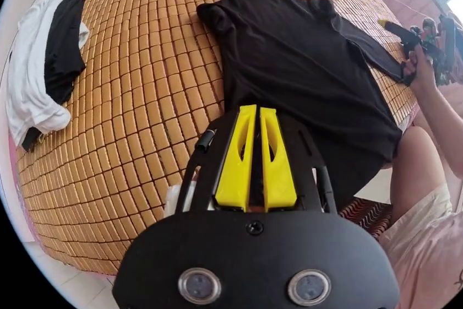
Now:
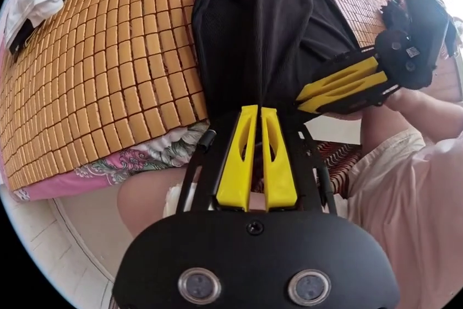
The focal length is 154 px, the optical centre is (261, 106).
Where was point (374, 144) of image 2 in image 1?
[403, 207]
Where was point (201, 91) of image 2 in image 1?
hidden
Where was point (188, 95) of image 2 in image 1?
hidden
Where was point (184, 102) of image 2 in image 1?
hidden
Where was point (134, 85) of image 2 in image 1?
hidden
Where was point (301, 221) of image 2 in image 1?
on the gripper
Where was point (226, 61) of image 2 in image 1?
hidden
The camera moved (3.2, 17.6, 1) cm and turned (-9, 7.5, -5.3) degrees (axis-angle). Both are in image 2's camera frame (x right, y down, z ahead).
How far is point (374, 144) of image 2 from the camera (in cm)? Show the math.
In image 1: (403, 207)
Lens distortion: too large to triangulate
Estimated depth ≈ 35.7 cm
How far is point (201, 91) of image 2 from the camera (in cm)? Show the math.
In image 1: hidden, so can't triangulate
Estimated depth ≈ 22.5 cm
